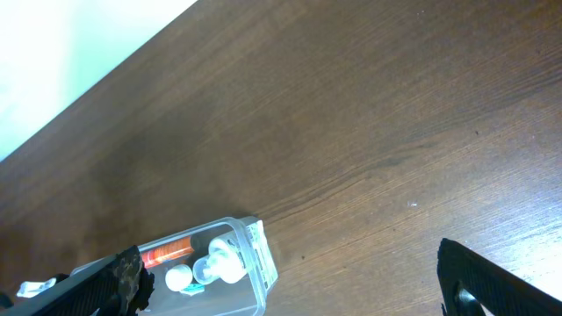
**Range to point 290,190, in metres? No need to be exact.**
0.45

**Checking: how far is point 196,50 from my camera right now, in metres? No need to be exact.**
0.51

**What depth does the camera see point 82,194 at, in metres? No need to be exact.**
0.59

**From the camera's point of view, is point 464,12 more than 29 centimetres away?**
yes

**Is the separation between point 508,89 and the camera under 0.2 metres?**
no

